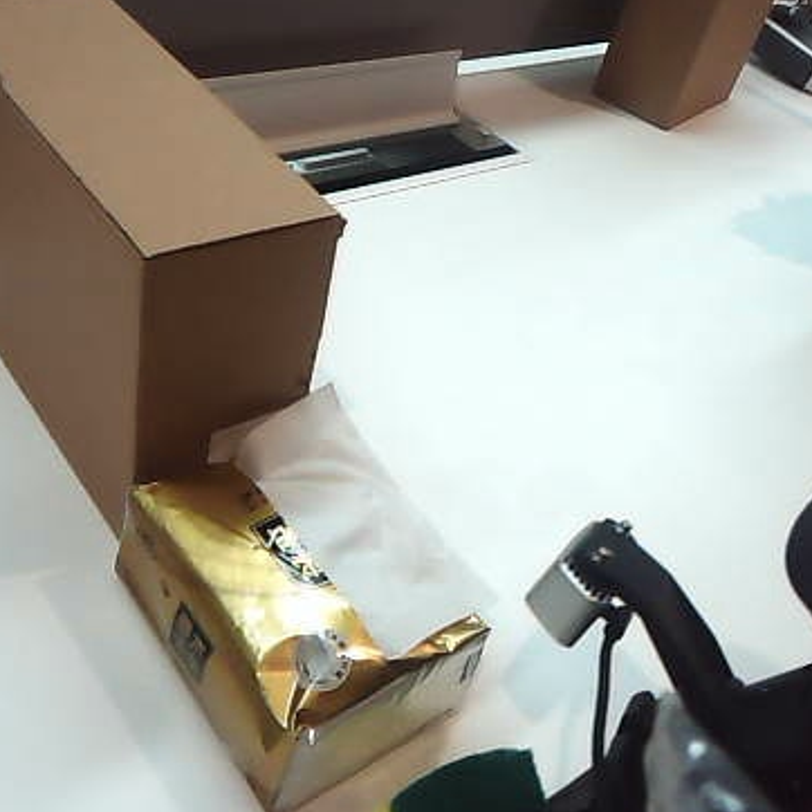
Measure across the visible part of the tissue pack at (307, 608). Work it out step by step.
Physical size ≈ 13.7 cm
Edges: (219, 465), (393, 745)
Size in pixels = sqrt((393 - 219)^2 + (745 - 465)^2) = 330 px
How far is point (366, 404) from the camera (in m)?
0.599
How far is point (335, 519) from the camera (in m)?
0.436
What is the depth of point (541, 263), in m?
0.775
